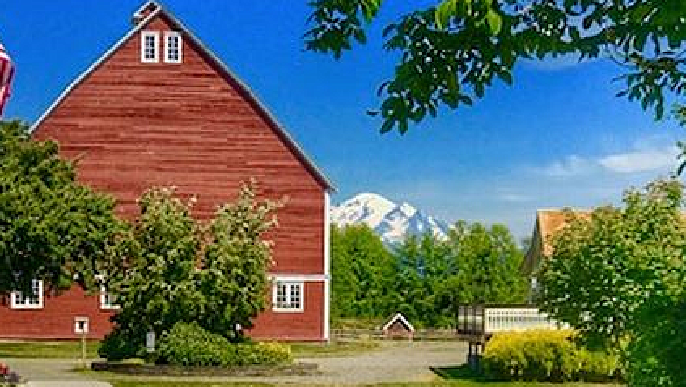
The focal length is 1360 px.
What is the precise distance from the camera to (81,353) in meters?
42.6

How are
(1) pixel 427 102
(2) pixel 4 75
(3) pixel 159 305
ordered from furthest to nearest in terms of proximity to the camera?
(3) pixel 159 305
(2) pixel 4 75
(1) pixel 427 102

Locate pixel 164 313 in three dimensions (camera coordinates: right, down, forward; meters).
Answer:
(-4.48, 3.00, 34.16)

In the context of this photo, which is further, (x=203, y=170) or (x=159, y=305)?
(x=203, y=170)

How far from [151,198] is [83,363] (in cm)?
518

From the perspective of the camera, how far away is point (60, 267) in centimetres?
3885

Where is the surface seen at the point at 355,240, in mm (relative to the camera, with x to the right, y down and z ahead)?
(617, 2386, 69175)

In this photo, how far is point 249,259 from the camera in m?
35.0

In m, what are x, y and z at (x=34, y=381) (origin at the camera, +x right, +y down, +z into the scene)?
(-6.63, 4.04, 29.31)

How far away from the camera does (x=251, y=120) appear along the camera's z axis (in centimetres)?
5295

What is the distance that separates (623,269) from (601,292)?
1080 millimetres

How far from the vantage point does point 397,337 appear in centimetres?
6276

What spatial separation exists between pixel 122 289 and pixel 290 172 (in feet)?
62.6

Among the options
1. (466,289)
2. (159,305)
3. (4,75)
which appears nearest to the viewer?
(4,75)

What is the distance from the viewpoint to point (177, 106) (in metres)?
52.2

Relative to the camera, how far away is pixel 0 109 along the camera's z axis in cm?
2632

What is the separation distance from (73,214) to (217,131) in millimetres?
14973

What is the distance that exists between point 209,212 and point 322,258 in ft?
16.0

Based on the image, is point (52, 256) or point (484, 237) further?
point (484, 237)

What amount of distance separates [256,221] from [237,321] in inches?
116

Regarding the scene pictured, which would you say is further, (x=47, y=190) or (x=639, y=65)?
(x=47, y=190)

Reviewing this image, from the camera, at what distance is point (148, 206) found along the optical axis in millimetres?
35862

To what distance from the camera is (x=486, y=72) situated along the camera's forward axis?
27.4ft
